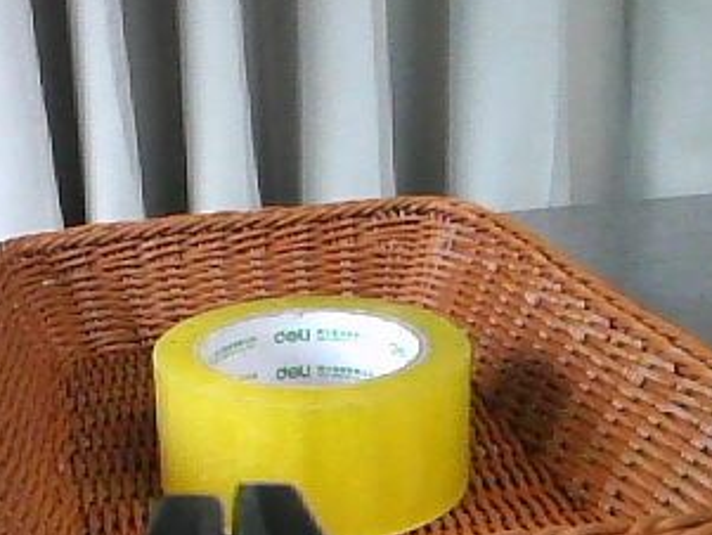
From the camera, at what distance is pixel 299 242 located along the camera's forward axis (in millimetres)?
563

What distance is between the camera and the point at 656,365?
38.6 cm

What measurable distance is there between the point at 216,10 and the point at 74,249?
0.253m

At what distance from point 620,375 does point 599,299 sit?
0.036 m

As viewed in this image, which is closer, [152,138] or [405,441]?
[405,441]

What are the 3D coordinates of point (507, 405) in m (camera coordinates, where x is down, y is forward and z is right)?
(0.054, 0.461, 0.059)

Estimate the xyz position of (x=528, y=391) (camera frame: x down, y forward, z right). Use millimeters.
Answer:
(47, 449, 65)

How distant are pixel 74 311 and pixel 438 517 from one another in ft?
0.749

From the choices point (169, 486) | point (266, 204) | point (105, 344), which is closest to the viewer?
point (169, 486)

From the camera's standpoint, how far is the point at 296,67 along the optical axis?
768 mm

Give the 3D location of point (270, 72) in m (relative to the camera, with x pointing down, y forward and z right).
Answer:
(-0.130, 0.770, -0.057)

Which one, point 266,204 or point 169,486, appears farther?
point 266,204

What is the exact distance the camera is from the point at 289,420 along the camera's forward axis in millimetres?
354

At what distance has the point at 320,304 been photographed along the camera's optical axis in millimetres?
444

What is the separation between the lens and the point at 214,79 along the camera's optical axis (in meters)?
0.748

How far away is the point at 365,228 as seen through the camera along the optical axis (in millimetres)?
570

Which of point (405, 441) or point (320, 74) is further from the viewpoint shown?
point (320, 74)

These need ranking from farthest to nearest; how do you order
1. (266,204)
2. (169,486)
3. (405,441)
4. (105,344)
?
(266,204) → (105,344) → (169,486) → (405,441)

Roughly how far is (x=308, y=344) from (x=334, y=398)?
0.288 feet

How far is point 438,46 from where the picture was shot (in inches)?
31.46

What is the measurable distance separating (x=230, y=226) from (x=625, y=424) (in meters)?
0.234

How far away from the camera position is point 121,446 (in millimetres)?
439

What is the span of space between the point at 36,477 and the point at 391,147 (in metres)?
0.462
